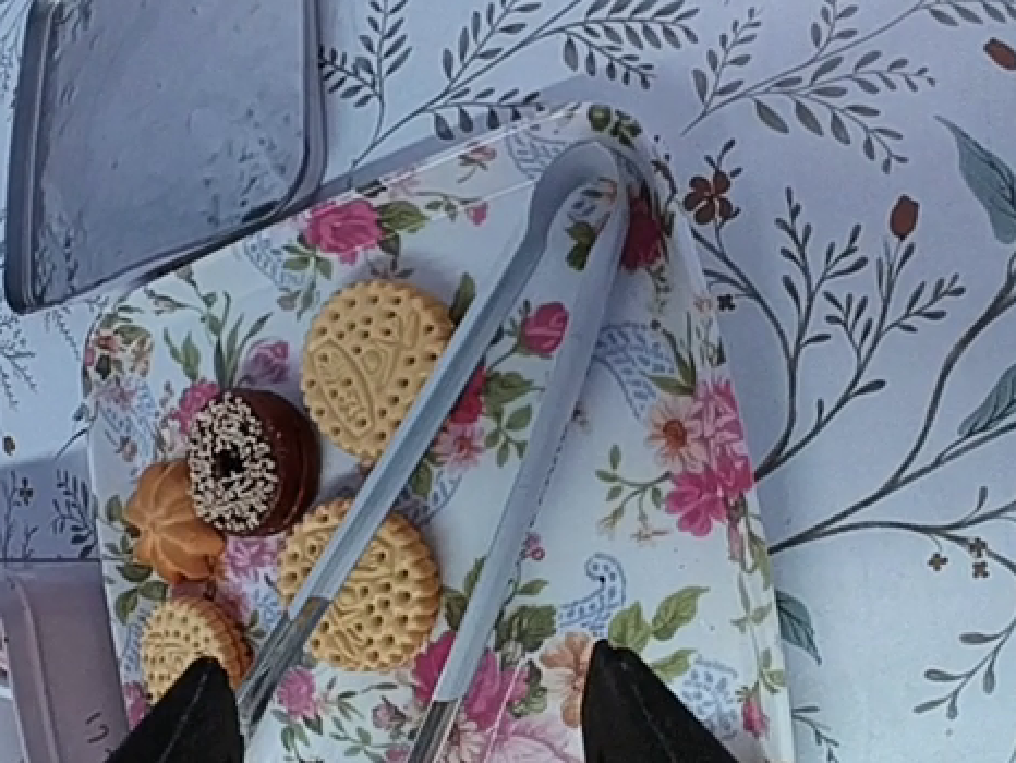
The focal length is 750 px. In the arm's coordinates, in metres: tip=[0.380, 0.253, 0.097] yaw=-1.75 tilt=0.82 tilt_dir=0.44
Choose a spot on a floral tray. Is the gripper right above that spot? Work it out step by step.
Floral tray: at (694, 511)
Spot straight below the gripper: (598, 585)
Gap right in the image: about 0.023 m
Gap up in the image: about 0.017 m
Image right, in the arm's axes = (cos(yaw), sin(yaw)) = (cos(-1.75), sin(-1.75)) = (-0.178, -0.984)
Image up, in the arm's axes = (-sin(yaw), cos(yaw)) = (0.984, -0.178)
Move = gap right * image right + gap up * image up = 0.023 * (-0.178, -0.984) + 0.017 * (0.984, -0.178) = (0.013, -0.026) m
Target = tip + move = (0.380, 0.253) + (0.013, -0.026) = (0.393, 0.227) m
Length of the move = sqrt(0.013^2 + (-0.026)^2) = 0.029 m
Lined up (within 0.02 m)? 0.029 >= 0.02, so no
